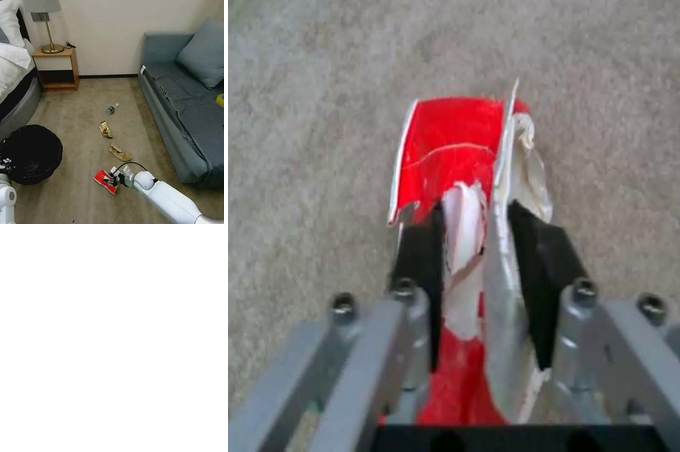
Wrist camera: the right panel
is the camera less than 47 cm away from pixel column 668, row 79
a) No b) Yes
b
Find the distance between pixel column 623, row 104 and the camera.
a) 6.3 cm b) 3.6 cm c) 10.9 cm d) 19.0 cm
d
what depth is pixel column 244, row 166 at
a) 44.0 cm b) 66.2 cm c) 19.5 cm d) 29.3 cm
c
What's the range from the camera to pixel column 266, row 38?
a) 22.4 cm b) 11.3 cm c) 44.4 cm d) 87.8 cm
a
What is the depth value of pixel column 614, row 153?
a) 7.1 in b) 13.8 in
a
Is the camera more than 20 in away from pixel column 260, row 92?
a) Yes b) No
b
